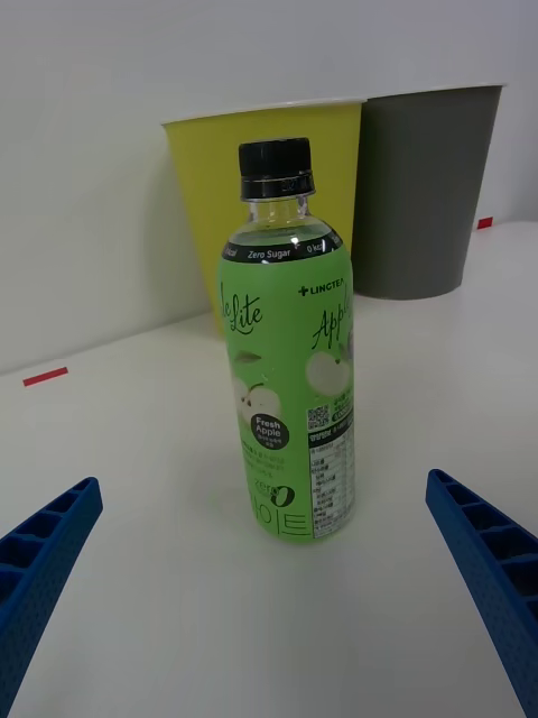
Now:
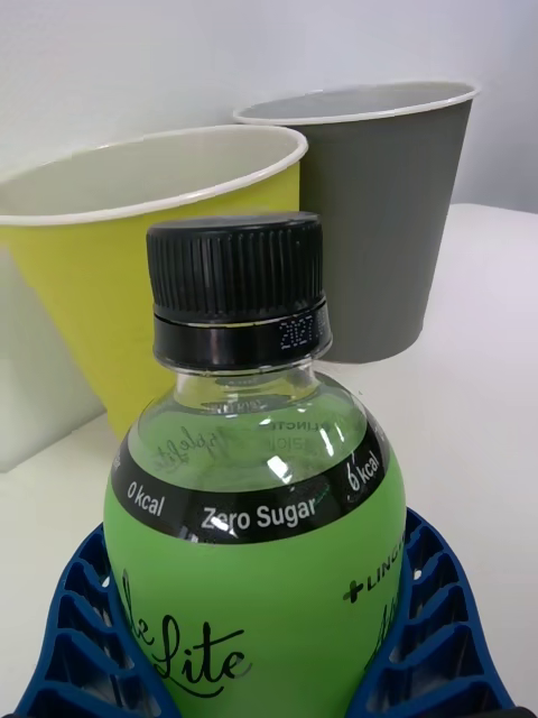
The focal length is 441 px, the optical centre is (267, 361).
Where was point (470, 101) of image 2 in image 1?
[499, 87]
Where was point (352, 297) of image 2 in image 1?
[401, 239]
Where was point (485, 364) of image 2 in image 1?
[509, 304]
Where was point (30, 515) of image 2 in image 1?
[143, 351]
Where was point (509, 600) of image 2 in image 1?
[482, 408]
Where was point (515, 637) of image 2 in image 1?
[480, 422]
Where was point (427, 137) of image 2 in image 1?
[463, 110]
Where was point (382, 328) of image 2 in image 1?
[424, 270]
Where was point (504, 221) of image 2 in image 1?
out of view
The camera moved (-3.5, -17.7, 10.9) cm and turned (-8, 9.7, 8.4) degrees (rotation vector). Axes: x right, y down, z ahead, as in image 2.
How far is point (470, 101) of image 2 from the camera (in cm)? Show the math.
Same point in image 1: (499, 87)
Lens distortion: small
With the camera's turn undone = (499, 87) rotated by (8, -9.7, -8.4) degrees = (382, -12)
Parallax in y = -12 - 101 = -113 px
Pixels from centre = -12 - 361 = -373 px
Depth = (focal length * move down - pixels from centre * move ahead) / parallax = (441 * (-17.7) - (-373) * 10.9) / (-113) = (-7805.7 - (-4065.7)) / (-113) = -3740 / (-113) = 33.1 cm
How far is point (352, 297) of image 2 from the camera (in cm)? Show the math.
Same point in image 1: (401, 239)
Lens distortion: small
With the camera's turn undone = (401, 239) rotated by (8, -9.7, -8.4) degrees = (304, 162)
Parallax in y = 162 - 297 = -135 px
Pixels from centre = 162 - 361 = -199 px
Depth = (focal length * move down - pixels from centre * move ahead) / parallax = (441 * (-17.7) - (-199) * 10.9) / (-135) = (-7805.7 - (-2169.1)) / (-135) = -5636.6 / (-135) = 41.8 cm
